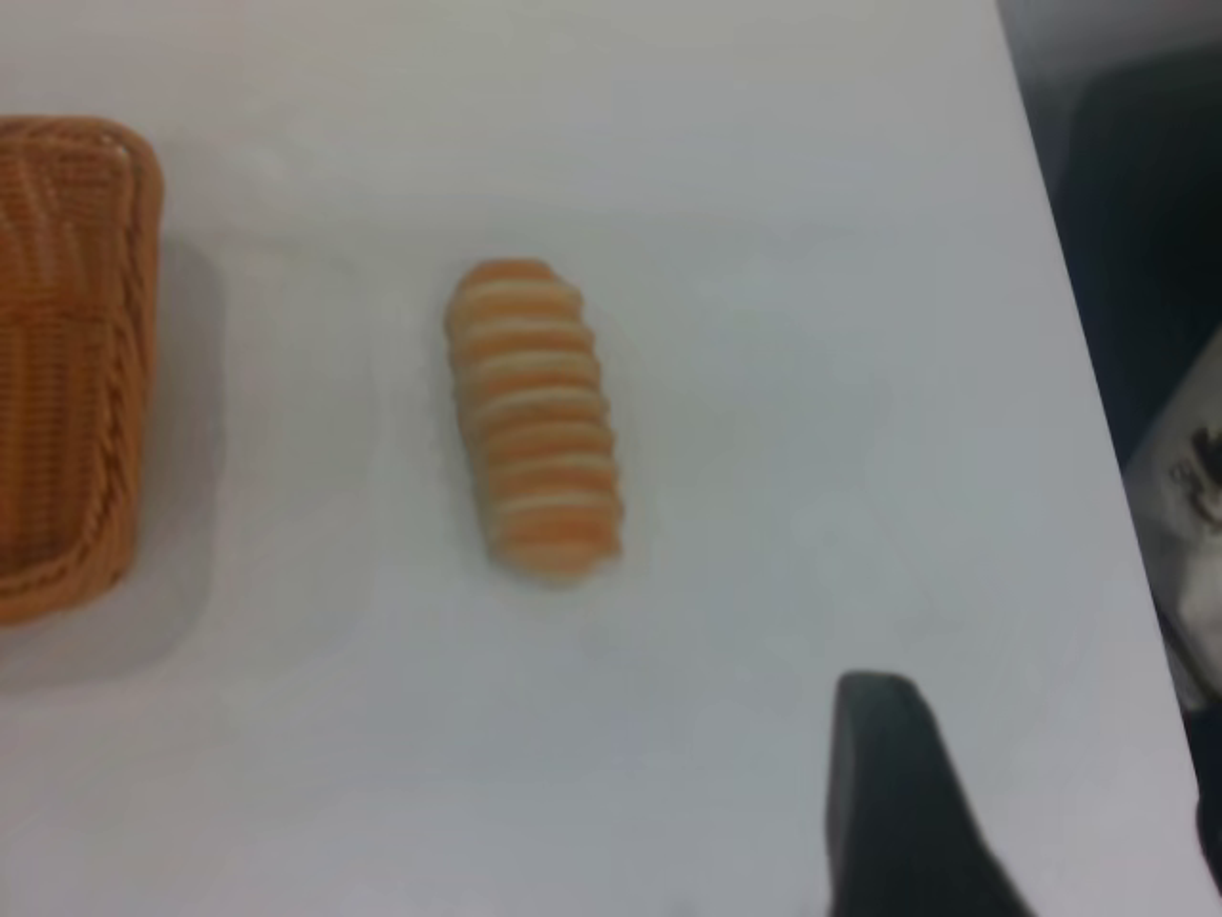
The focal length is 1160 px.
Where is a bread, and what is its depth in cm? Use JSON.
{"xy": [531, 405], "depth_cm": 47.9}
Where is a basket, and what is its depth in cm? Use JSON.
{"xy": [79, 176], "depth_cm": 46.1}
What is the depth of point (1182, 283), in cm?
70.0
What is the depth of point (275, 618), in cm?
47.2
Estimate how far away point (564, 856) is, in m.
0.446
